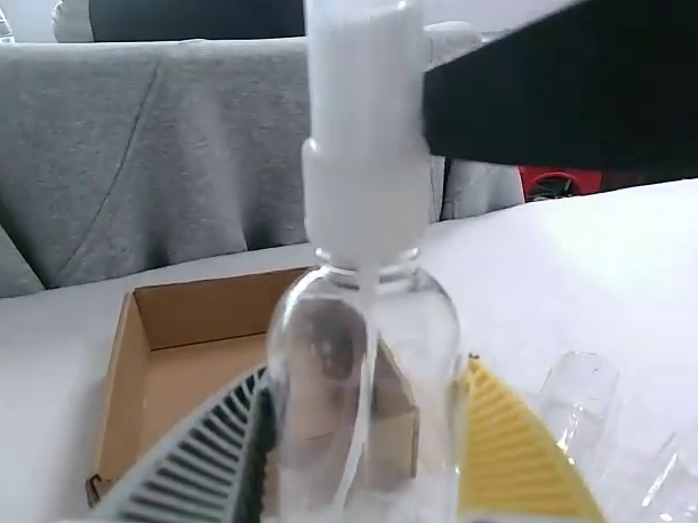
In the comparison between the spot at (562,149) and the grey couch located at (126,163), the closer to the camera is the spot at (562,149).
Between the spot at (380,506) and the spot at (615,351), the one closer to the camera is the spot at (380,506).
The real-world distance between the grey couch located at (126,163) and the spot at (615,351) is approximately 38.6 centimetres.
Of the spot at (529,441) and the spot at (65,103), the one farther from the camera is the spot at (65,103).
The distance separating the spot at (562,149) and the spot at (65,103) is roughly 38.4 centimetres.
From the look of it, the spot at (48,210) is 41.1 centimetres from the camera.
